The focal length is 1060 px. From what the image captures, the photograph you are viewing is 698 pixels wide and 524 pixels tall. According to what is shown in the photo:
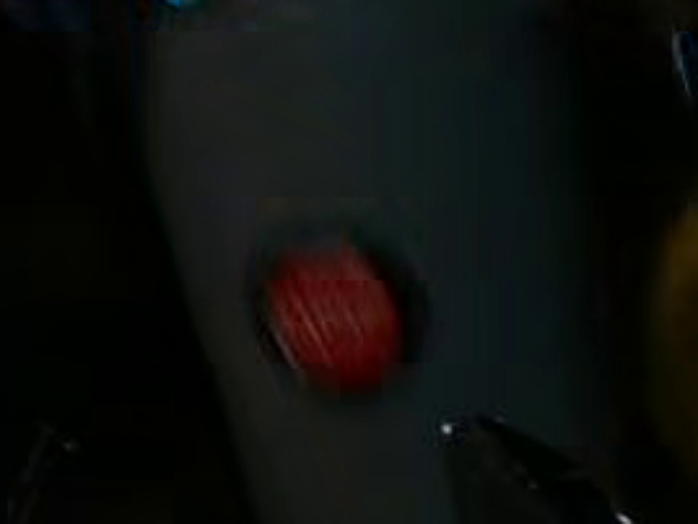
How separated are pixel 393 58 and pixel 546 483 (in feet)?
0.625

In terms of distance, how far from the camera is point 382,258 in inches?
11.02

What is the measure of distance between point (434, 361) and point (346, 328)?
0.087 ft

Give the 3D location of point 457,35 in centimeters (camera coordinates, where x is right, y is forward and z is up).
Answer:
(2.6, 27.3, 5.6)

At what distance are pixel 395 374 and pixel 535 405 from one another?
47 mm

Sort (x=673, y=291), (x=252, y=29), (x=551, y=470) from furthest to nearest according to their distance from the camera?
(x=673, y=291) → (x=252, y=29) → (x=551, y=470)

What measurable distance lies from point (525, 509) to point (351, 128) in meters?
0.190

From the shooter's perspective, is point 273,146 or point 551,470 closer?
point 551,470

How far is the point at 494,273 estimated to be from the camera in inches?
11.52

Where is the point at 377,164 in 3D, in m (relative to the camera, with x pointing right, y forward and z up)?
(0.006, 0.275, 0.025)

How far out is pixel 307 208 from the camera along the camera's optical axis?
0.277 metres

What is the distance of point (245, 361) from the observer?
0.302m

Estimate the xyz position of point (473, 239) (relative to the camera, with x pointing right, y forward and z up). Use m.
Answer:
(0.032, 0.287, 0.006)

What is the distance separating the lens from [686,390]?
388 mm

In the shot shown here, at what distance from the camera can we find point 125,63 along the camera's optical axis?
283 millimetres

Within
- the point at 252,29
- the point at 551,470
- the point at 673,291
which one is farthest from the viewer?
the point at 673,291

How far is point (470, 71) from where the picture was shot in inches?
10.90

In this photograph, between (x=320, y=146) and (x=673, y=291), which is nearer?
(x=320, y=146)

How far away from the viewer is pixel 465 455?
0.340 feet

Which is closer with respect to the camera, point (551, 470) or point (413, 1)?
point (551, 470)

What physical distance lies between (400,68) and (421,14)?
14mm

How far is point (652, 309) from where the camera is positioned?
376mm

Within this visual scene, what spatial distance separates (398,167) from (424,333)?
1.78 inches
